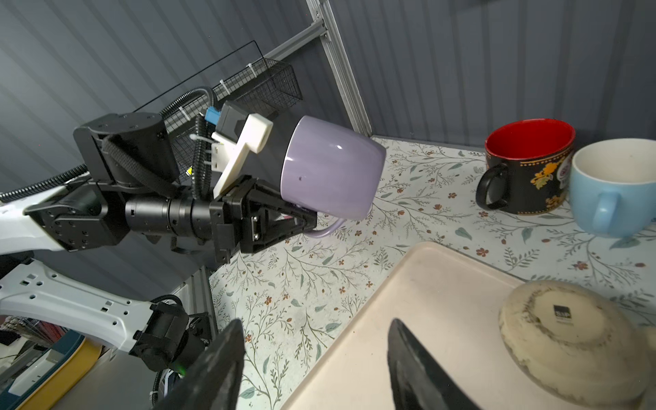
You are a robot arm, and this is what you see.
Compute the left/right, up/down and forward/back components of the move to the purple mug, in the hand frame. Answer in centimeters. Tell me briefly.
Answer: 1.2 centimeters to the right, 2.5 centimeters up and 13.0 centimeters forward, gripper frame.
